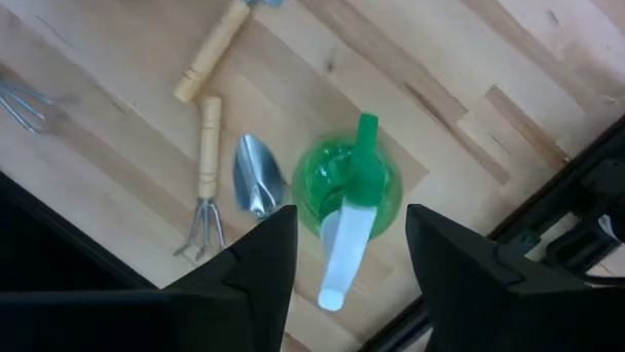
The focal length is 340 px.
To separate the trowel from the gripper, is it good advice to move the trowel toward the camera image's right?
=> No
Which edge of the image, right or left, is the gripper closer to than the trowel is?
=> Right
